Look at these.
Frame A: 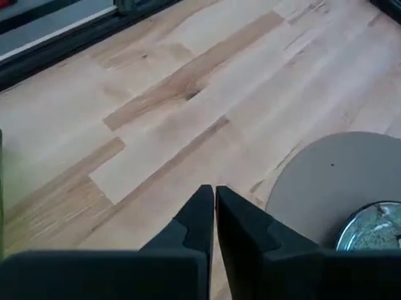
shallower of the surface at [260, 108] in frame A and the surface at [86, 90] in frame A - the surface at [86, 90] in frame A
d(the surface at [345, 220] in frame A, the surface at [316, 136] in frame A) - 115 mm
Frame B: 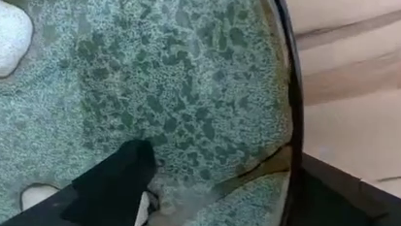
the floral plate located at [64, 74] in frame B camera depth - 92 mm
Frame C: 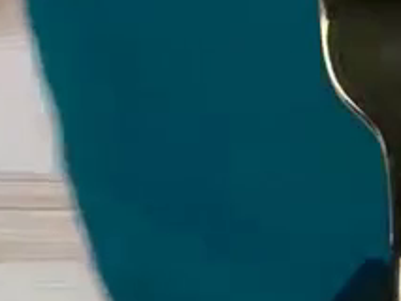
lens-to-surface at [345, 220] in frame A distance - 329 mm
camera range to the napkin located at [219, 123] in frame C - 177 mm
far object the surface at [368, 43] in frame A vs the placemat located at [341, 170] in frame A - the surface at [368, 43] in frame A
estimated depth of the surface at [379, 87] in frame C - 93 mm
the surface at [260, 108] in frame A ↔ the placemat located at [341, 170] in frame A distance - 135 mm
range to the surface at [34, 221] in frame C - 202 mm
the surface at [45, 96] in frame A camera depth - 306 mm
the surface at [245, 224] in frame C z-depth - 179 mm
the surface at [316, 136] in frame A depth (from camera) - 375 mm
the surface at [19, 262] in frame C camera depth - 205 mm
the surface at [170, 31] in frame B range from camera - 85 mm
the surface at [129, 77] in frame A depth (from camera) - 344 mm
